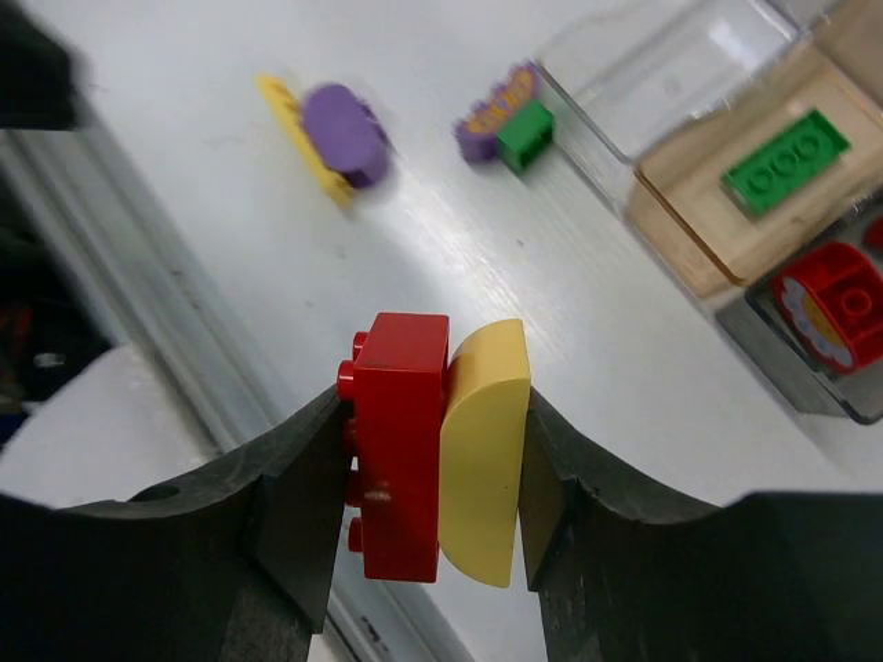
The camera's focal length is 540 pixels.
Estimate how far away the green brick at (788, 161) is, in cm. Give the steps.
True span ≈ 6.5 cm
Opposite edges: (736, 200), (834, 128)
Span in the image = √((834 - 736)² + (200 - 128)²) = 122 px
Distance from the camera = focal length · true span / span in the image = 540 · 6.5 / 122 = 28.8 cm
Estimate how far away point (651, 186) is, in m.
0.27
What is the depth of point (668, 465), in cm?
30.8
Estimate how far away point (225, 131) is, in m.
0.39
